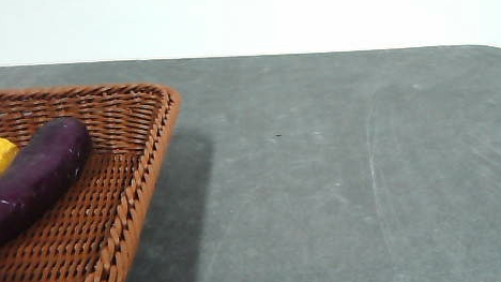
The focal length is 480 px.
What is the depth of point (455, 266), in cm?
32.6
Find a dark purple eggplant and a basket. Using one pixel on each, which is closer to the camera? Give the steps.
Dark purple eggplant: at (46, 166), depth: about 34.4 cm
Basket: at (54, 281), depth: about 29.6 cm
Comparison: 29.6 < 34.4
Answer: basket
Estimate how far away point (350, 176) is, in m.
0.424
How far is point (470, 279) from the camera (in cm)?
31.5
